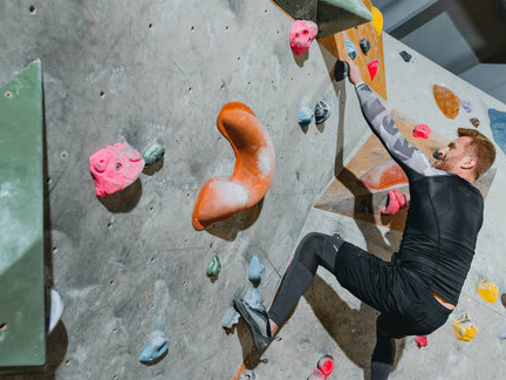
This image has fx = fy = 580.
Q1. Which object, the climbing shoe at pixel (254, 323) or the climbing hold at pixel (244, 171), has the longer longest side?
A1. The climbing hold.

Q2. dist the climbing shoe at pixel (254, 323) to the climbing hold at pixel (244, 171) in centimeters? A rough figure will do.
A2. 71 cm.

Q3. Ignore everything else; how wide is the climbing shoe at pixel (254, 323) in centimeters? A rough figure will do.
A3. 10 cm.

